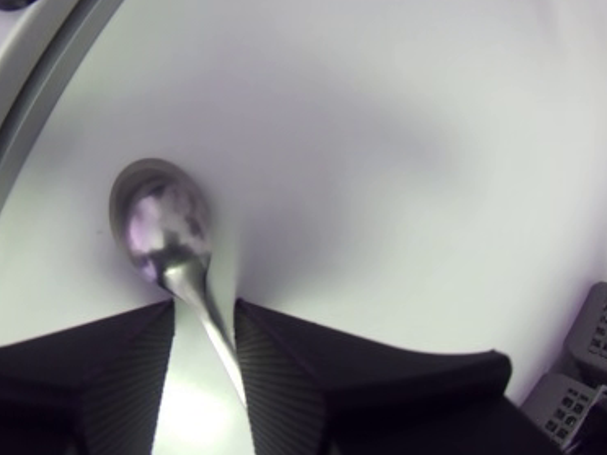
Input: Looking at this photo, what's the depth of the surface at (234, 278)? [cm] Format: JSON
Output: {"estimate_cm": 11.4}
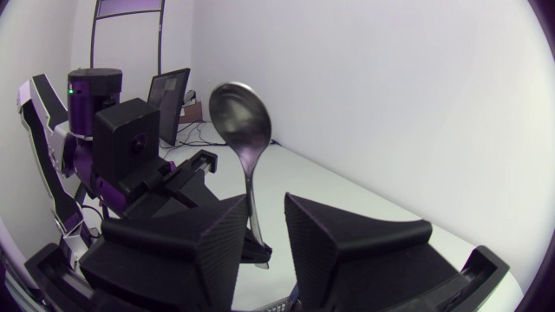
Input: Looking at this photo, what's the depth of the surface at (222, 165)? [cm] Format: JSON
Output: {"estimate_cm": 83.3}
